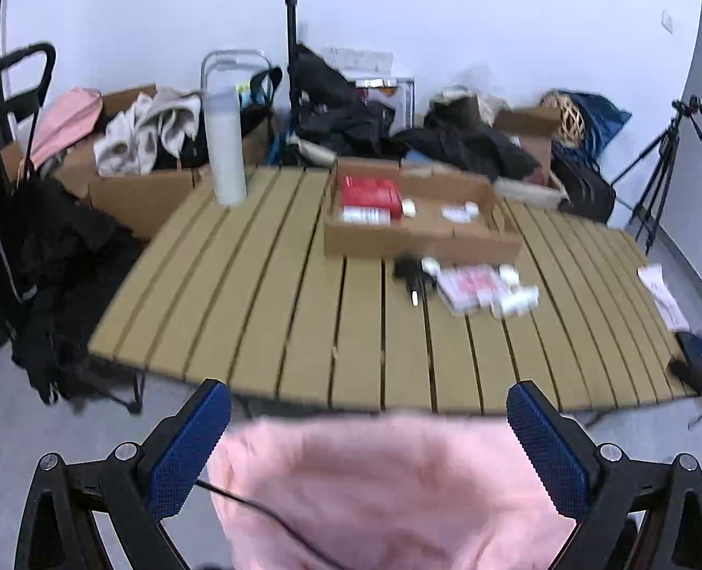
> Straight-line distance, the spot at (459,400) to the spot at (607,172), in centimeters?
138 cm
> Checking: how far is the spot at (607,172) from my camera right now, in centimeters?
105 cm
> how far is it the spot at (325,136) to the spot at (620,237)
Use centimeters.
85 cm
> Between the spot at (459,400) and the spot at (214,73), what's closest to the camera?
The spot at (459,400)
